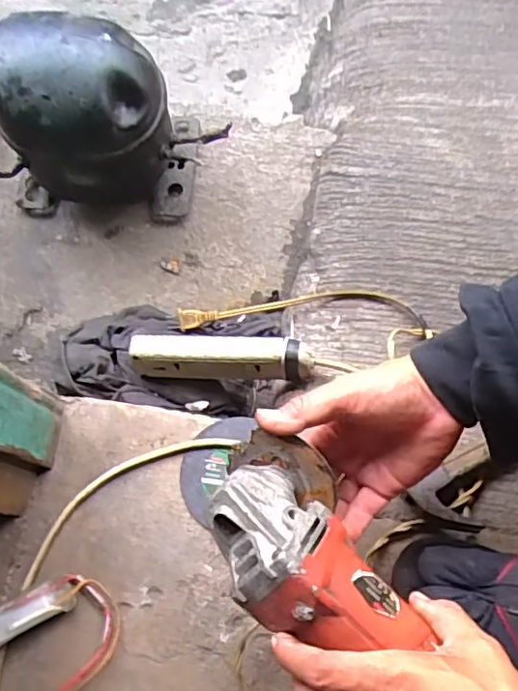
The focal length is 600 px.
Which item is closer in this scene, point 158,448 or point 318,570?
point 318,570

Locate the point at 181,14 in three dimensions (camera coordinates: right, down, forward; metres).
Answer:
(-0.127, -0.536, 1.043)

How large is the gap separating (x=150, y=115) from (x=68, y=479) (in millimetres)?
363

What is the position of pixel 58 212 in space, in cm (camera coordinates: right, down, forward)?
(-23.9, -15.6, 73.8)

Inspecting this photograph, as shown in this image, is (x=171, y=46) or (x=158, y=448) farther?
(x=171, y=46)

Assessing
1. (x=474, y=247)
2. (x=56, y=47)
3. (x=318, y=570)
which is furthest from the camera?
(x=474, y=247)

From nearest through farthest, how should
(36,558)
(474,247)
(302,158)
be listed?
(36,558) → (474,247) → (302,158)

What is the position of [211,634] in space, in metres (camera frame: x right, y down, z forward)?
(-0.040, 0.244, 0.488)

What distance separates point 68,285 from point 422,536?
0.474m

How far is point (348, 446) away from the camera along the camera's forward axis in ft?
1.442

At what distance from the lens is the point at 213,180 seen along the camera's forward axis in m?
0.747

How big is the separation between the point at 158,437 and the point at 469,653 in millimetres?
317

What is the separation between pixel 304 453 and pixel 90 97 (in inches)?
15.81

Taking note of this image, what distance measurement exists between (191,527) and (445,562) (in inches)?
8.42

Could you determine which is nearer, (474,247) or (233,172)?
(474,247)

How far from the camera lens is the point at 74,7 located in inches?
44.57

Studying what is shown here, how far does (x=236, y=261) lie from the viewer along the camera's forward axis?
27.97 inches

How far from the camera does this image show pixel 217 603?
49.6cm

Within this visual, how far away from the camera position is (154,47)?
102.0 centimetres

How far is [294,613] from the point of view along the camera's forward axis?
1.139ft

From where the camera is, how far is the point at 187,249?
2.351 feet

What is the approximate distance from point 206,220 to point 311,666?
0.523 m

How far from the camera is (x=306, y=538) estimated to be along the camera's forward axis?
1.178 feet
